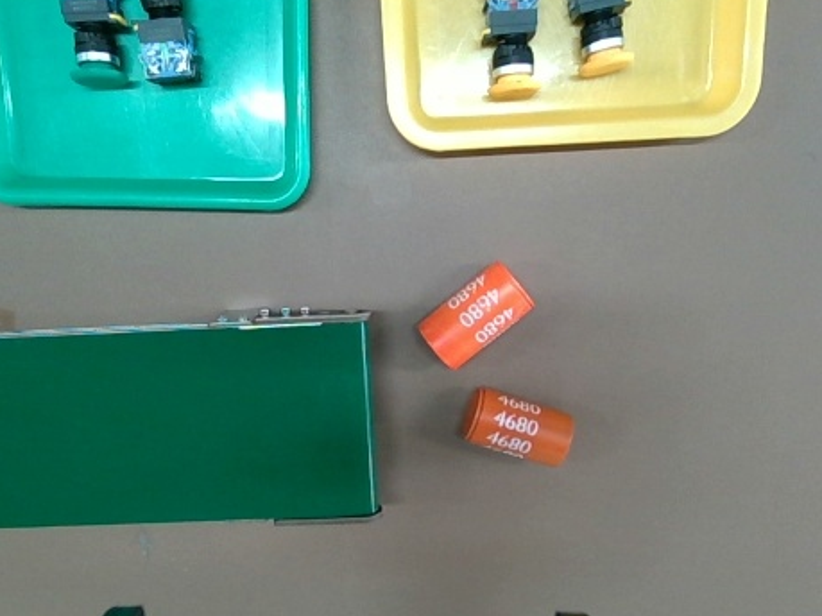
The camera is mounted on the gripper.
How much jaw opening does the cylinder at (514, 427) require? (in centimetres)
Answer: 4.5 centimetres
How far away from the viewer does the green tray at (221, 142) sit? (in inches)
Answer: 20.7 inches
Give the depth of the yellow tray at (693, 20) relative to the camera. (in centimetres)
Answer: 50.0 centimetres
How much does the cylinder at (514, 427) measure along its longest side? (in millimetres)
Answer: 86 millimetres
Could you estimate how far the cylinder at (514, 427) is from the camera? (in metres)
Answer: 0.543 metres
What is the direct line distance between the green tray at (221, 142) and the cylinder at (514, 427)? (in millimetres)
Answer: 314 millimetres
